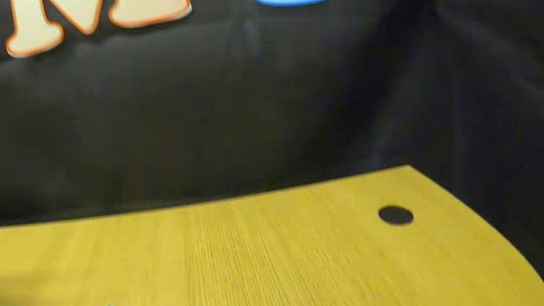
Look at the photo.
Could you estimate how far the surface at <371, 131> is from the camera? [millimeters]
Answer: About 777 millimeters from the camera.
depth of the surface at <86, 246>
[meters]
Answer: Approximately 0.412 meters.
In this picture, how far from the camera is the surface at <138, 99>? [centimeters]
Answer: Its depth is about 58.0 centimeters.
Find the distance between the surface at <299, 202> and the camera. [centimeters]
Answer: 55.0 centimeters, roughly.
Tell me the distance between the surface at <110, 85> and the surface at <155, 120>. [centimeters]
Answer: Around 11.4 centimeters.
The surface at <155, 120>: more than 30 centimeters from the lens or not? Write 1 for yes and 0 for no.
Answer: 1
